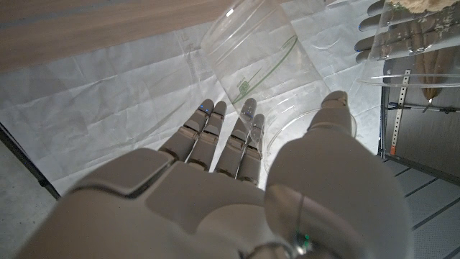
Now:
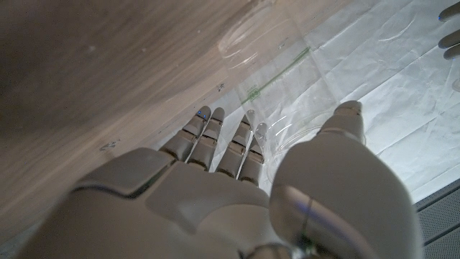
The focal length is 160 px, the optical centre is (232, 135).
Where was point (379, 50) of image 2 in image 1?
[310, 54]
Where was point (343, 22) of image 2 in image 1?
[291, 14]
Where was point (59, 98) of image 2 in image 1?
out of view
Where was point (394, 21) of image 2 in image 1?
[326, 34]
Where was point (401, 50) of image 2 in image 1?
[324, 61]
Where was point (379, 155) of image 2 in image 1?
hidden
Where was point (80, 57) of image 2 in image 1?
out of view
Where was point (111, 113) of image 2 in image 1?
out of view
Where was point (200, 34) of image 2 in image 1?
out of view
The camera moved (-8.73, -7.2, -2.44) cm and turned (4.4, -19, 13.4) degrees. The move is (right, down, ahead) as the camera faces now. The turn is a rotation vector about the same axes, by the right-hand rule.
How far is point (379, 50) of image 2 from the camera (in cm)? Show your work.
Same point in image 1: (310, 54)
Lens distortion: small, but non-square pixels can throw off triangulation
Depth ≈ 61.2 cm
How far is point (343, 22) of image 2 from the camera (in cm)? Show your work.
Same point in image 1: (291, 14)
Lens distortion: small, but non-square pixels can throw off triangulation
Depth ≈ 60.3 cm
